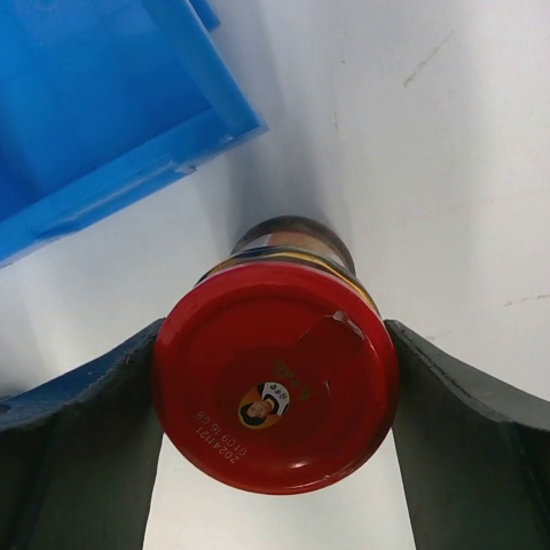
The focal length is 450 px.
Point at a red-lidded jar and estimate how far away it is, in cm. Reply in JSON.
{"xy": [277, 367], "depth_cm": 11.4}
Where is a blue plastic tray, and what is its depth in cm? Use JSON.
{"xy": [59, 109], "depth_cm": 23.5}
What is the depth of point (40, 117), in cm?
23.7
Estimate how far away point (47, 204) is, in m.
0.193
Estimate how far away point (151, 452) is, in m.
0.121
